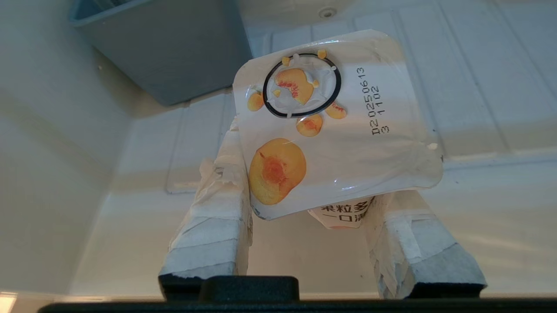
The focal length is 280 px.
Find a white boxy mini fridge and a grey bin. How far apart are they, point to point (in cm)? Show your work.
White boxy mini fridge: at (103, 150), depth ≈ 24.3 cm
Grey bin: at (172, 41), depth ≈ 22.2 cm
Offset in the image plane ≈ 11.0 cm
Depth offset = 24.3 − 22.2 = 2.1 cm
Distance = √(offset in the image plane² + depth offset²) = √(11.0² + 2.1²) = 11.2 cm
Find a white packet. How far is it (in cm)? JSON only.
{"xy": [333, 134], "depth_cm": 9.5}
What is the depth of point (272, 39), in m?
0.299
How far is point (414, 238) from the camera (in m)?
0.082
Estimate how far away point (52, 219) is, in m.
0.206
